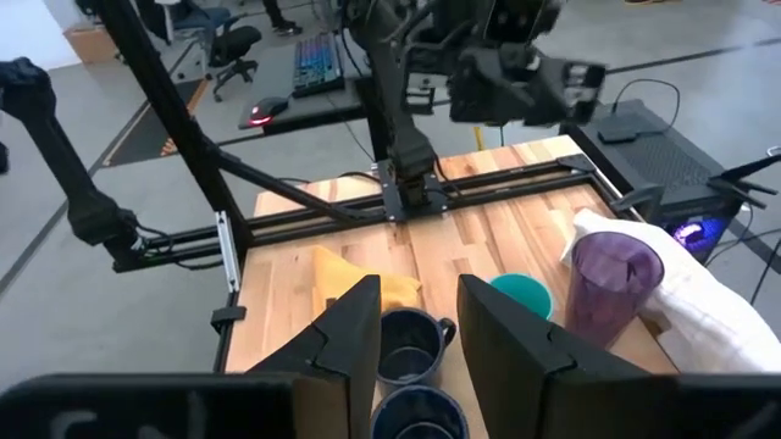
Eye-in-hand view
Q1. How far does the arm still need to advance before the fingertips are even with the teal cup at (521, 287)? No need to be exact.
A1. 32 cm

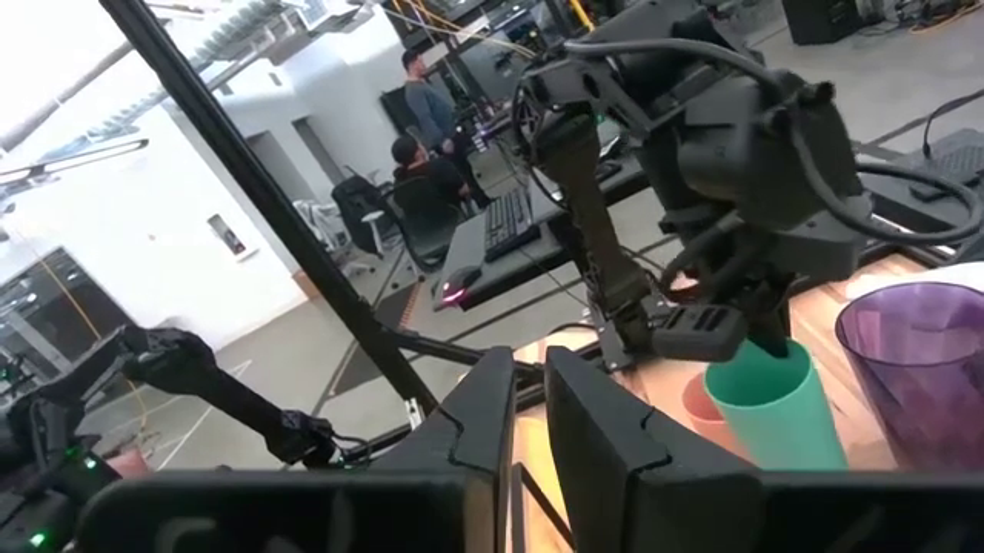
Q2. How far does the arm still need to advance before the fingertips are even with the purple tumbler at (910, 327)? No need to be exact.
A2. 25 cm

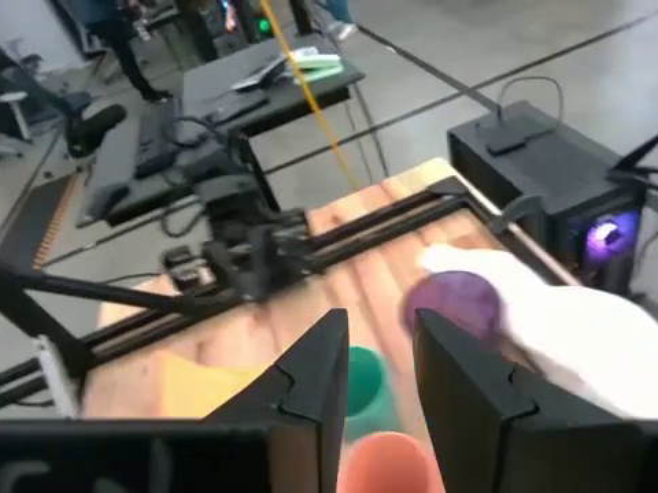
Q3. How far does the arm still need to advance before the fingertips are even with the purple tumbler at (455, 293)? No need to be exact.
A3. 29 cm

